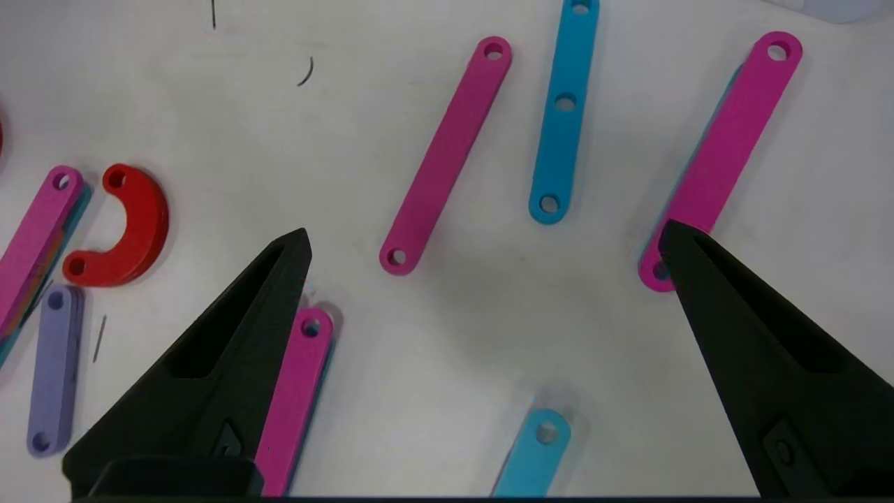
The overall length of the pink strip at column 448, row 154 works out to 12.8 centimeters.
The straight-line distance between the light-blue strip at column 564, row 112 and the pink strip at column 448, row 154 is 5.9 centimeters.
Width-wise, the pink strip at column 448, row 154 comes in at 2.0 centimeters.
